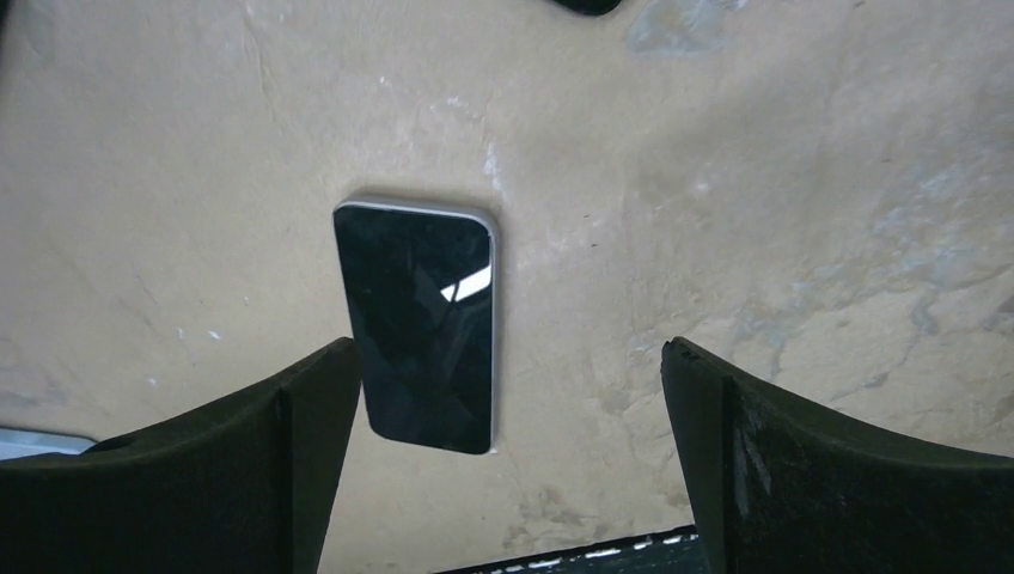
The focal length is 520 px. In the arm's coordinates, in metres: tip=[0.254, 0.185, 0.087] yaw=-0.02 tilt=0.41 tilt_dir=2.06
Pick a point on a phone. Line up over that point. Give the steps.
Phone: pixel (416, 248)
Spot straight below the gripper: (551, 236)
Gap right in the picture ≈ -0.055 m
Gap up in the picture ≈ -0.005 m
Picture right, in the arm's axes = (cos(yaw), sin(yaw)) = (cos(-0.02), sin(-0.02)) = (1.000, -0.020)
Picture up, in the arm's axes = (-sin(yaw), cos(yaw)) = (0.020, 1.000)
Move = gap right × picture right + gap up × picture up = -0.055 × (1.000, -0.020) + (-0.005) × (0.020, 1.000) = (-0.055, -0.004) m
Target = tip + move = (0.254, 0.185) + (-0.055, -0.004) = (0.199, 0.181) m
Distance to move = √((-0.055)² + (-0.004)²) = 0.055 m
Lined up before moving (within 0.02 m)? 0.055 ≥ 0.02, so no
